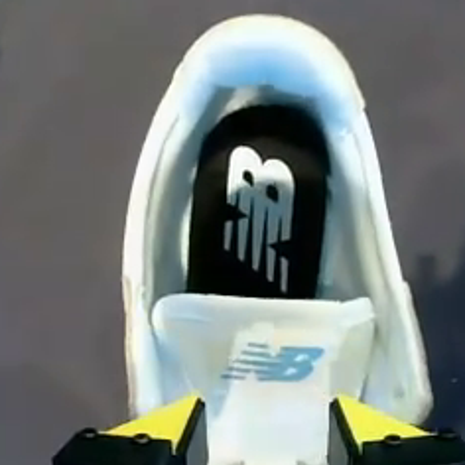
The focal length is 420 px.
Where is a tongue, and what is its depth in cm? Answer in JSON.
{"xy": [266, 363], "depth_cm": 11.3}
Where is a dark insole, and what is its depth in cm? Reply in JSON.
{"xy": [263, 184], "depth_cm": 17.2}
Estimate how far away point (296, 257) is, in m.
0.170
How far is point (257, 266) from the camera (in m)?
0.172
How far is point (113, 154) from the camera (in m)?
0.206
